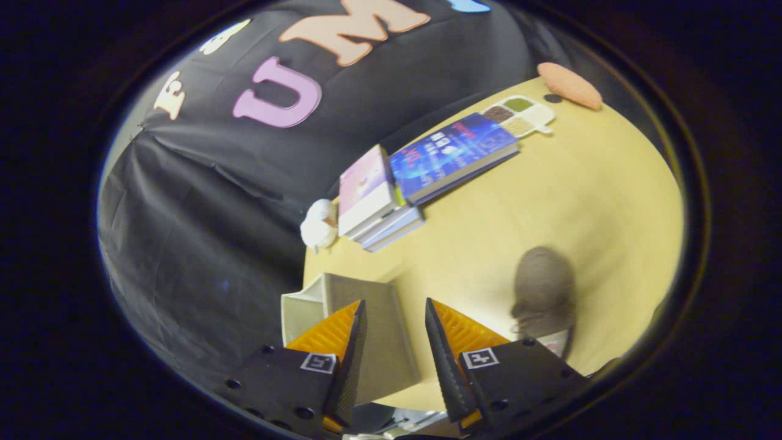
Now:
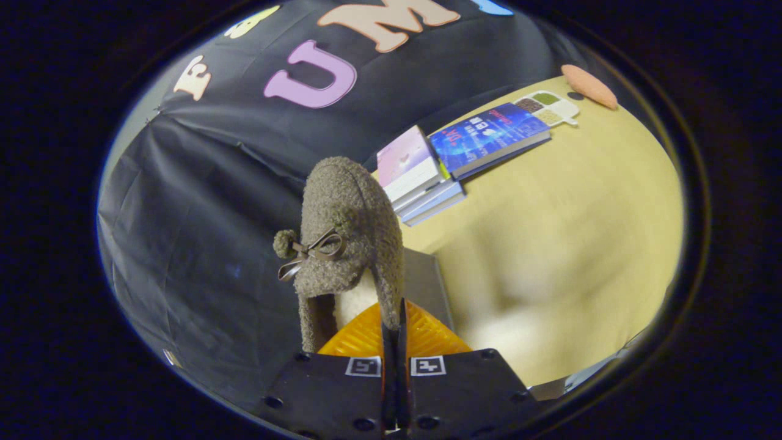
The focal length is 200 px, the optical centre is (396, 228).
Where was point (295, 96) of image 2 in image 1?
[262, 116]
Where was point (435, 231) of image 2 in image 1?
[393, 259]
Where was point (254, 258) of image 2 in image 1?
[232, 277]
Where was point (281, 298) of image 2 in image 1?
[259, 314]
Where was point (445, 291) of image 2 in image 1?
[404, 319]
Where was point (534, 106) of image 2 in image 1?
[504, 115]
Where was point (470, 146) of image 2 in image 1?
[427, 167]
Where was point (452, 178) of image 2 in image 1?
[408, 204]
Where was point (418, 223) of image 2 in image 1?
[378, 249]
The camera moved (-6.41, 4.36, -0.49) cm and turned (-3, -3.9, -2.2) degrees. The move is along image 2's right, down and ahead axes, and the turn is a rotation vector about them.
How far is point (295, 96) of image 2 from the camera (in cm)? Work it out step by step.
In image 1: (262, 116)
Lens distortion: too large to triangulate
Depth by eye ≈ 53.4 cm
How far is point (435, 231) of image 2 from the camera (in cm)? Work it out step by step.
In image 1: (393, 259)
Lens distortion: small
With the camera's turn undone = (393, 259) rotated by (3, 3.9, 2.2) degrees = (406, 249)
Shift in x = 406 − 435 = -29 px
Pixels from centre = 406 − 396 = 10 px
Depth = (focal length × move right − pixels from centre × move ahead) ÷ shift = (200 × (-6.41) − 10 × (-0.49)) ÷ (-29) = (-1282 − (-4.9)) ÷ (-29) = -1277.1 ÷ (-29) = 44.0 cm
